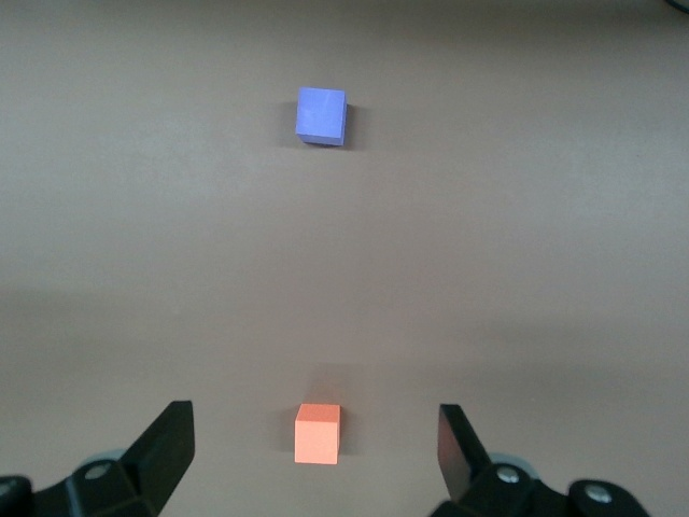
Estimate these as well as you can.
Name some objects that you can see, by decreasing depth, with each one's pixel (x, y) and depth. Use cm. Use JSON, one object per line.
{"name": "orange cube", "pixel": [317, 425], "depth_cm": 59.1}
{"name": "blue cube", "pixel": [321, 112], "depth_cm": 54.1}

